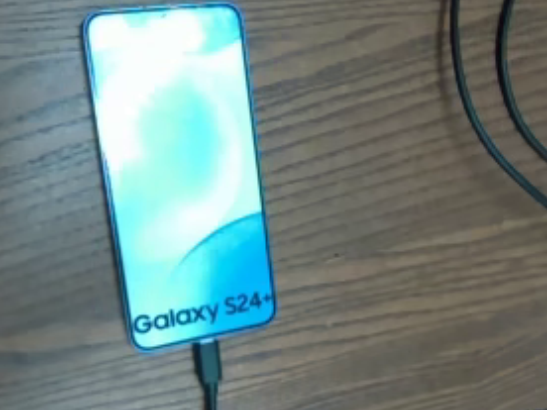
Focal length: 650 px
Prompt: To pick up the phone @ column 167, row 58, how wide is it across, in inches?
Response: Approximately 2.9in.

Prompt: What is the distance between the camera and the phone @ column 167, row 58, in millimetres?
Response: Approximately 297mm.

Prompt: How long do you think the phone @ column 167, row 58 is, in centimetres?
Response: Approximately 15.6cm.

